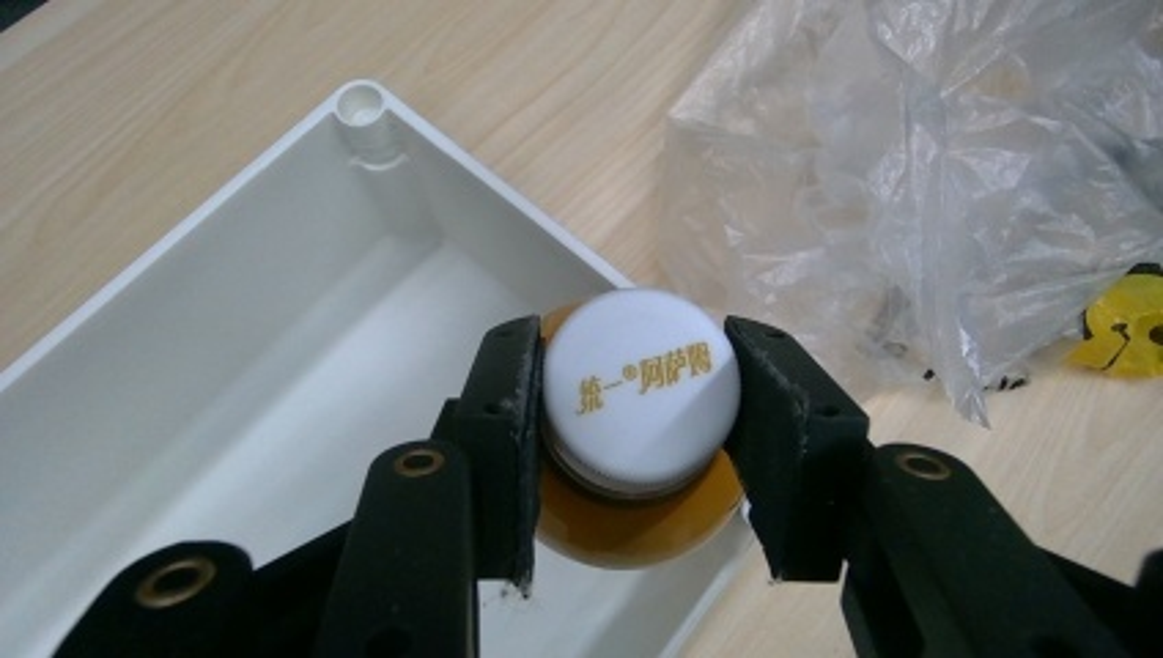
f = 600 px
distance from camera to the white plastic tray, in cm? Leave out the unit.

25.3

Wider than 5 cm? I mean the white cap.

no

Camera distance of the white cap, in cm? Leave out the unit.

9.0

